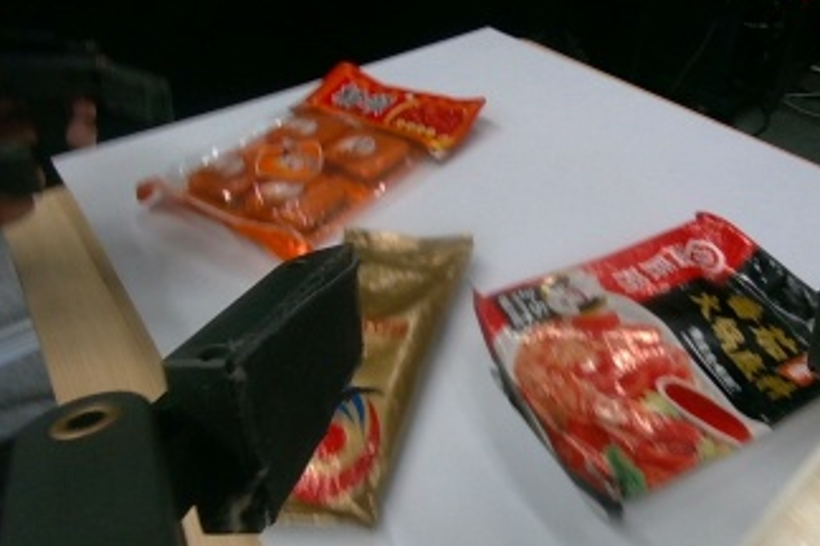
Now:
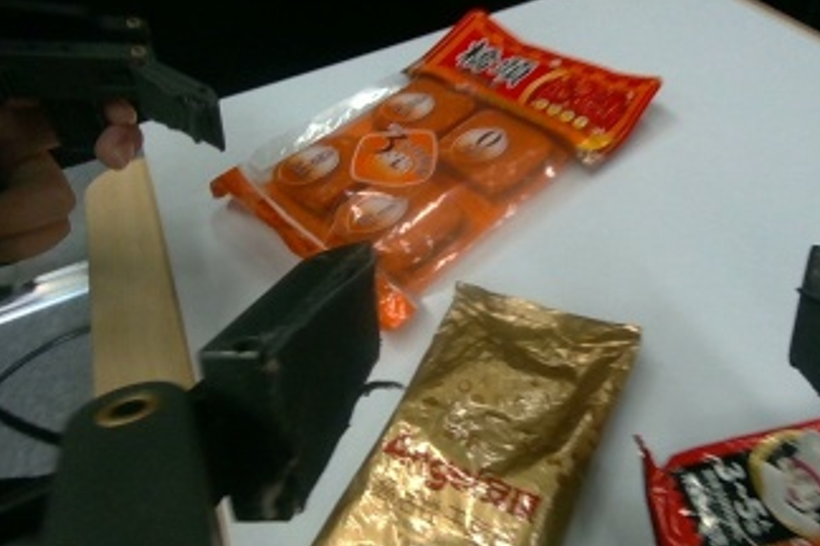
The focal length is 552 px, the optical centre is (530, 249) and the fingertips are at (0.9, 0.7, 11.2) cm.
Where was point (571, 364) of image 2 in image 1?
[427, 263]
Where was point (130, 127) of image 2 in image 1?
[90, 117]
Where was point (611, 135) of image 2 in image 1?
[452, 137]
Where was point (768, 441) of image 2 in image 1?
[549, 277]
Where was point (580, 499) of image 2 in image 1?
[436, 330]
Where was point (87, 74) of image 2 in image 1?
[58, 79]
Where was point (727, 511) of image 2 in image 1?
[525, 310]
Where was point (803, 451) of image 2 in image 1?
[571, 280]
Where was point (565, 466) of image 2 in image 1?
[425, 310]
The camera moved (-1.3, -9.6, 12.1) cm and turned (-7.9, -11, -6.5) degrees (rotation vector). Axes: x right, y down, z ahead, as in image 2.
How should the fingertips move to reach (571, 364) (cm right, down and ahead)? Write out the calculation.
In image 1: (427, 263)
Lens distortion: small
Corrected for the turn = (427, 263) rotated by (7.9, 11, 6.5) degrees = (537, 181)
Disparity in y = 181 − 364 = -183 px
Pixels from centre = 181 − 249 = -68 px
Depth = (focal length × move down − pixels from centre × move ahead) / disparity = (552 × (-9.6) − (-68) × 12.1) / (-183) = (-5299.2 − (-822.8)) / (-183) = -4476.4 / (-183) = 24.5 cm
Right of the camera = (x − centre x) × depth / focal length = (571 − 530) × 24.5 / 552 = 1.8 cm
Down from the camera = (y − centre y) × depth / focal length = (364 − 249) × 24.5 / 552 = 5.1 cm
From the fingertips = (right, down, depth) − fingertips = (1.8, 5.1, 24.5) − (0.9, 0.7, 11.2) = (0.9, 4.4, 13.3) cm
Is that point where the fingertips would close? no
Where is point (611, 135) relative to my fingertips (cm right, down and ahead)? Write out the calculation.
In image 1: (452, 137)
Lens distortion: small
Corrected for the turn = (452, 137) rotated by (7.9, 11, 6.5) degrees = (576, 53)
Disparity in y = 53 − 135 = -82 px
Pixels from centre = 53 − 249 = -196 px
Depth = (focal length × move down − pixels from centre × move ahead) / disparity = (552 × (-9.6) − (-196) × 12.1) / (-82) = (-5299.2 − (-2371.6)) / (-82) = -2927.6 / (-82) = 35.7 cm
Right of the camera = (x − centre x) × depth / focal length = (611 − 530) × 35.7 / 552 = 5.2 cm
Down from the camera = (y − centre y) × depth / focal length = (135 − 249) × 35.7 / 552 = -7.4 cm
From the fingertips = (right, down, depth) − fingertips = (5.2, -7.4, 35.7) − (0.9, 0.7, 11.2) = (4.3, -8.1, 24.5) cm
Is that point where the fingertips would close? no
